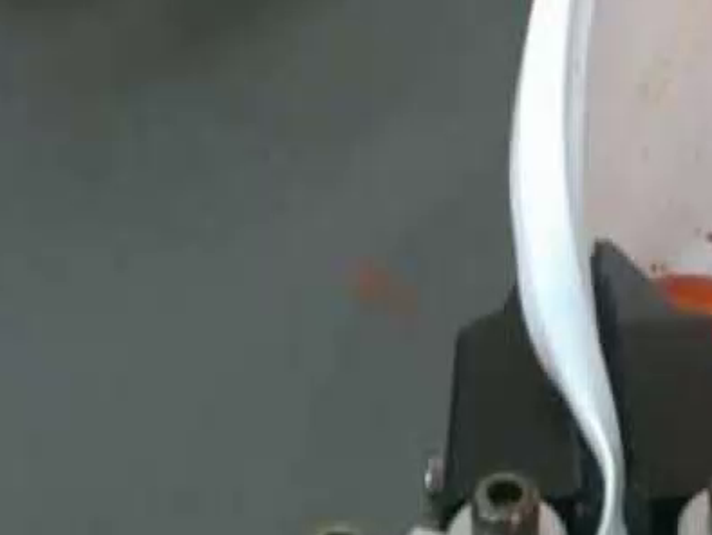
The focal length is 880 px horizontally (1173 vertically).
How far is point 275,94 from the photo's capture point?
0.27 metres

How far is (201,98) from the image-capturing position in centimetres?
27.4

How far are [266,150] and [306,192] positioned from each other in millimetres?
17

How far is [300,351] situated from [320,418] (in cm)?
1.6

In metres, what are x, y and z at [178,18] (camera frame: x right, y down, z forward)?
(-0.055, -0.060, 0.291)

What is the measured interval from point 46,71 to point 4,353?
0.08 meters

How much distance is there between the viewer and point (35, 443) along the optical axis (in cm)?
22.6

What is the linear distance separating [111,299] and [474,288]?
0.10 metres

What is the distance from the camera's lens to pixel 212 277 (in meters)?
0.24

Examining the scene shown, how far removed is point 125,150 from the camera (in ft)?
0.88

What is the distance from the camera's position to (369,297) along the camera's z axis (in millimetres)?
231

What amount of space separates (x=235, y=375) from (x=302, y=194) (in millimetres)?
45

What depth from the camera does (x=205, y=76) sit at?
0.28m

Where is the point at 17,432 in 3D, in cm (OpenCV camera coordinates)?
(-8.0, 2.9, 22.9)

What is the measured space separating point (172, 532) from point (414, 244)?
0.262 ft

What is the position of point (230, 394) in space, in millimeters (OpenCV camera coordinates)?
(-30, 23, 224)

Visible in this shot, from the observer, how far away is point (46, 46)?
293mm

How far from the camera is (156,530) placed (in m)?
0.21
